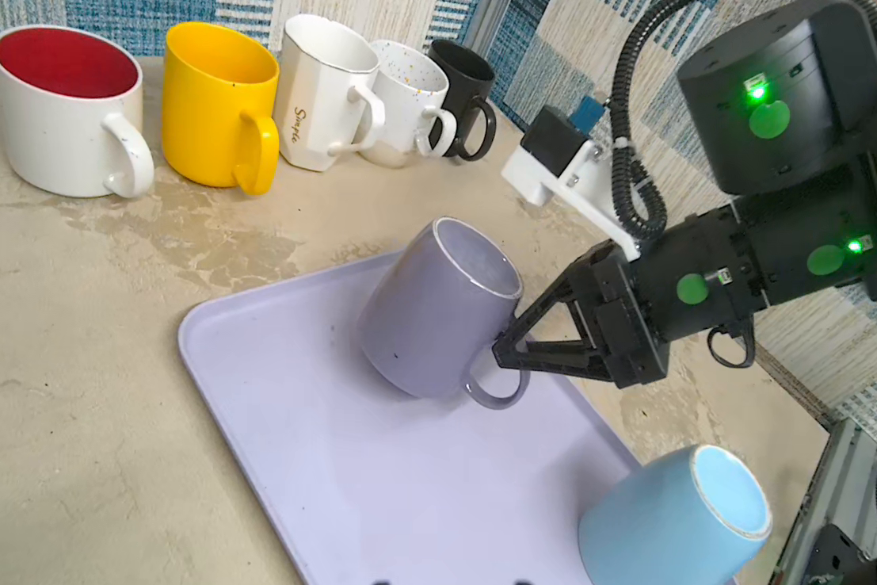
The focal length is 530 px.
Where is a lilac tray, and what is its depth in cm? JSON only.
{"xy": [437, 498], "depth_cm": 35.5}
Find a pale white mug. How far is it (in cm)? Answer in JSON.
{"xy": [417, 115], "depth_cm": 53.5}
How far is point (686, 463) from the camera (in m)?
0.324
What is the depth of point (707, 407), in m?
0.553
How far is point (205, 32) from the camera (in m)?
0.427
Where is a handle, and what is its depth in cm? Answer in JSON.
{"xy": [131, 184], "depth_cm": 37.8}
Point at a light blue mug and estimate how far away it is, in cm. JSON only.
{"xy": [680, 525], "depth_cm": 31.4}
